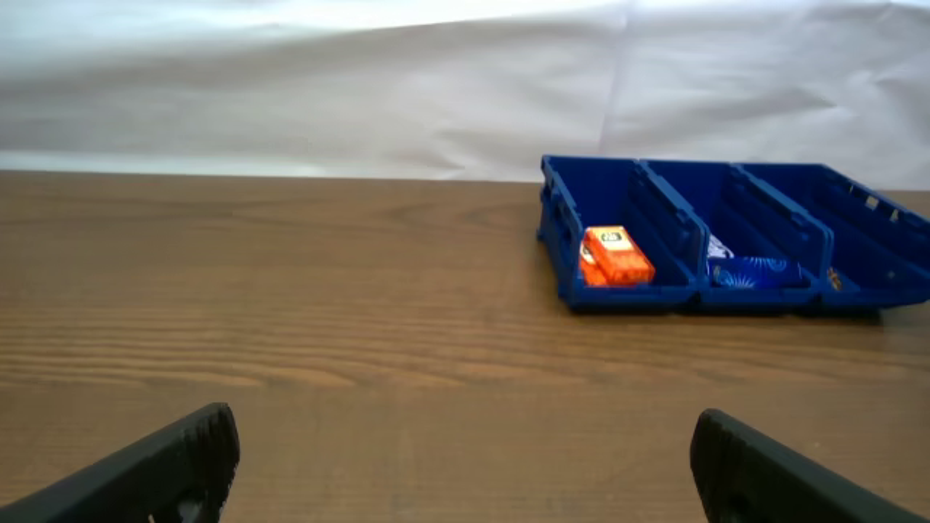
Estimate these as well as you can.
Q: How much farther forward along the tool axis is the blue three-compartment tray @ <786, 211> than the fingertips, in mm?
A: Roughly 318 millimeters.
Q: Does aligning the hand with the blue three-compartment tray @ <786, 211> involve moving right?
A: yep
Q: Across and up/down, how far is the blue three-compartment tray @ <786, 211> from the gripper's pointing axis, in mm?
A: Right: 259 millimeters; down: 63 millimeters.
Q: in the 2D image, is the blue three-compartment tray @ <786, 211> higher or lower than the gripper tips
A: Higher.
